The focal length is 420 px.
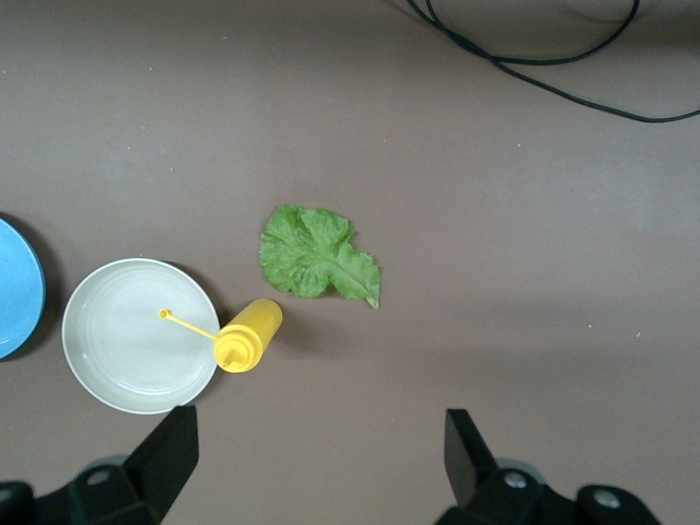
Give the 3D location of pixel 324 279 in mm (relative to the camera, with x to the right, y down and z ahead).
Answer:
(-35, 18, 526)

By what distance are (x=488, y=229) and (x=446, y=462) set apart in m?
0.422

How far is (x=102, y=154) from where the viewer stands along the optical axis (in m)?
0.524

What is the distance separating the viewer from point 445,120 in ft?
1.686

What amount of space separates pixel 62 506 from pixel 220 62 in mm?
517

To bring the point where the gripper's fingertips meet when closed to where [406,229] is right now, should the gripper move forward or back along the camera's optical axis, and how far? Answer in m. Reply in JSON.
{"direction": "forward", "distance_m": 0.367}

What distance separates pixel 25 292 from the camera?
0.529 m

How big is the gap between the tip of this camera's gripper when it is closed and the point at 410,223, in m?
0.391

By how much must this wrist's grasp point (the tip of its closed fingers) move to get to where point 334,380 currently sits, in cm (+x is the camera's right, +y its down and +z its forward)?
(-1.3, 9.2, 39.0)

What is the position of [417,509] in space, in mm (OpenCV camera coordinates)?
(89, 334, 574)

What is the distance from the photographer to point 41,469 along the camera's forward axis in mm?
574

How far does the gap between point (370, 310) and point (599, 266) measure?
0.971 feet

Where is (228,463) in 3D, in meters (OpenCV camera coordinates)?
(-0.168, 0.269, 0.570)

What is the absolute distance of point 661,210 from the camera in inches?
20.58

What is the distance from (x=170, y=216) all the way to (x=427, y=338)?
0.362m

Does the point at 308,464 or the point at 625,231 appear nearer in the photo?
the point at 625,231

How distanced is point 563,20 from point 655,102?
0.491ft

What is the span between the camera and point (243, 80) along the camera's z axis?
0.512 meters

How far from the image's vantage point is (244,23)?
0.504m

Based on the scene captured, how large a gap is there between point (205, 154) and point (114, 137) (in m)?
0.115

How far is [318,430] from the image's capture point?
56.2 centimetres

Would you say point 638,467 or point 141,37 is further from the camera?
point 638,467

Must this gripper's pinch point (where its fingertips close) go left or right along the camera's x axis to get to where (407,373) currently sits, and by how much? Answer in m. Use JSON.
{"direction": "right", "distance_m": 0.083}

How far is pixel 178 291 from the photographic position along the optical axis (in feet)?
1.758
